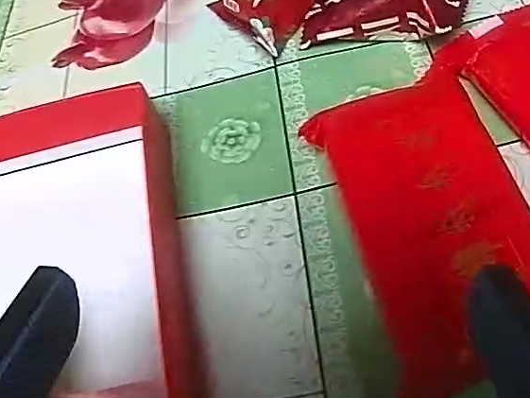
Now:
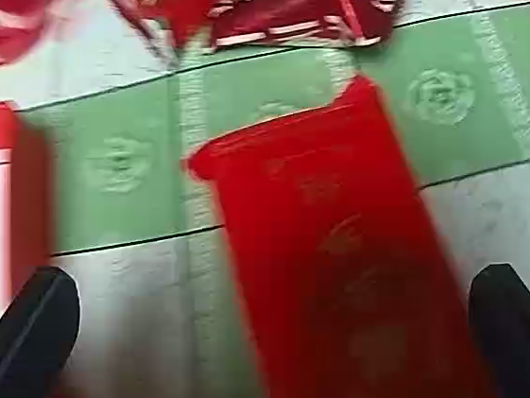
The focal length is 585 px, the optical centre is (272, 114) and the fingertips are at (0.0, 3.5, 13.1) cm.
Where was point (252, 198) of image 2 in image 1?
[360, 159]
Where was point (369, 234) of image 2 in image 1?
[461, 185]
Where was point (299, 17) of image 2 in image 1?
[383, 14]
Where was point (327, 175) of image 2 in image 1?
[422, 137]
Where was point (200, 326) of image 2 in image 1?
[317, 267]
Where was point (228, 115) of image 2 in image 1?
[325, 97]
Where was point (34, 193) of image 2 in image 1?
[161, 166]
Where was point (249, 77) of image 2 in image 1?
[342, 66]
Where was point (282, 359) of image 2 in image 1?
[392, 290]
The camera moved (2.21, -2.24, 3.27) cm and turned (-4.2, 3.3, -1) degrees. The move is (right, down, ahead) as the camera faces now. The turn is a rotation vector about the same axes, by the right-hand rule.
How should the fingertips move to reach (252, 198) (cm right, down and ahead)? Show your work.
Match in image 1: (360, 159)
Lens distortion: small
Without the rotation = (360, 159) rotated by (4.2, -3.3, 1) degrees = (325, 117)
Shift in y = 117 − 198 = -81 px
Pixels from centre = 117 − 114 = 3 px
Depth = (focal length × move down − pixels from centre × move ahead) / shift = (585 × (-2.24) − 3 × 3.27) / (-81) = (-1310.4 − 9.81) / (-81) = -1320.21 / (-81) = 16.3 cm
Right of the camera = (x − centre x) × depth / focal length = (252 − 272) × 16.3 / 585 = -0.6 cm
Down from the camera = (y − centre y) × depth / focal length = (198 − 114) × 16.3 / 585 = 2.3 cm
Offset = (right, down, depth) − fingertips = (-0.6, 2.3, 16.3) − (0.0, 3.5, 13.1) = (-0.6, -1.2, 3.2) cm
If I closed now, would that point be between the fingertips? no
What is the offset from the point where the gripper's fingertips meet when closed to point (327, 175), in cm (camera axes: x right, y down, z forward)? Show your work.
Match in image 1: (422, 137)
Lens distortion: small
Without the rotation = (422, 137) rotated by (4.2, -3.3, 1) degrees = (386, 96)
Shift in y = 96 − 175 = -79 px
Pixels from centre = 96 − 114 = -18 px
Depth = (focal length × move down − pixels from centre × move ahead) / shift = (585 × (-2.24) − (-18) × 3.27) / (-79) = (-1310.4 − (-58.86)) / (-79) = -1251.54 / (-79) = 15.8 cm
Right of the camera = (x − centre x) × depth / focal length = (327 − 272) × 15.8 / 585 = 1.5 cm
Down from the camera = (y − centre y) × depth / focal length = (175 − 114) × 15.8 / 585 = 1.6 cm
Offset = (right, down, depth) − fingertips = (1.5, 1.6, 15.8) − (0.0, 3.5, 13.1) = (1.5, -1.9, 2.7) cm
If I closed now, would that point be between the fingertips? no
